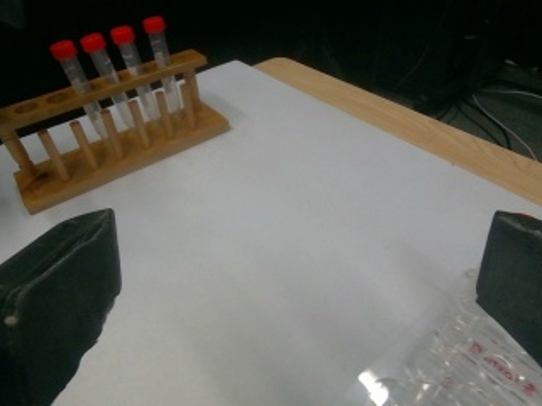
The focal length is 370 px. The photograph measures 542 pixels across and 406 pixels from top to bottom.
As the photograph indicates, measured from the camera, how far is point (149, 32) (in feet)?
1.275

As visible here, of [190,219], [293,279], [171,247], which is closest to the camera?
[293,279]

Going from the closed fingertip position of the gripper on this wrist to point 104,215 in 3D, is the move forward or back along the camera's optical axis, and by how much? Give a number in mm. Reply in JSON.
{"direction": "back", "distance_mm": 32}

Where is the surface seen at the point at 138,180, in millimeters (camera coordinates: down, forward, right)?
(-25, 398, -145)

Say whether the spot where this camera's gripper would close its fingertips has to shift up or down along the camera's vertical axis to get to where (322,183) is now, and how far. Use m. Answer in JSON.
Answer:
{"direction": "up", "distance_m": 0.026}

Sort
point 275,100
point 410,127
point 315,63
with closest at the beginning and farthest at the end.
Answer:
point 410,127 < point 275,100 < point 315,63

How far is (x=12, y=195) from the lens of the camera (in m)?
0.389

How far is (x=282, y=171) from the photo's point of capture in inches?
15.58

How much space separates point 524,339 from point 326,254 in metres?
0.237

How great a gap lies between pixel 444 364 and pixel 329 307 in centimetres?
8.2

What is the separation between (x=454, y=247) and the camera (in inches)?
12.20

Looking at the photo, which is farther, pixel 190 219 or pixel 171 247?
pixel 190 219

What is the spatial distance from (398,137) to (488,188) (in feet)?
0.443

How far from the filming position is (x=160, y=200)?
37.2 centimetres

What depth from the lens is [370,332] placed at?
10.20 inches

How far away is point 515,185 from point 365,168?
15.8 centimetres

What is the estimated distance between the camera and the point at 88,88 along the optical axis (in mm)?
373

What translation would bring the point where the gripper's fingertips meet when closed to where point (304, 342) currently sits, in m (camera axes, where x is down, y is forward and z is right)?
(0.090, 0.143, 0.017)

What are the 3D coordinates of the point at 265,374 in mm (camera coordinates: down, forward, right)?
(113, 241, -4)

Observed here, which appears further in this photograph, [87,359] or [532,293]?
[87,359]

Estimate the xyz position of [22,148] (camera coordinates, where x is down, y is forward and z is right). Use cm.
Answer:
(-5.7, 36.9, -25.6)

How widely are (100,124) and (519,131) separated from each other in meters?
1.626

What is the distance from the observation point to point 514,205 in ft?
1.122

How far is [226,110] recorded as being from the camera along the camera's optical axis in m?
0.499

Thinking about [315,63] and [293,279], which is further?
[315,63]

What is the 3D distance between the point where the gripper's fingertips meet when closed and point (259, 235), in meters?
0.220

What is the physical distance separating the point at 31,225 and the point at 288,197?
0.835ft
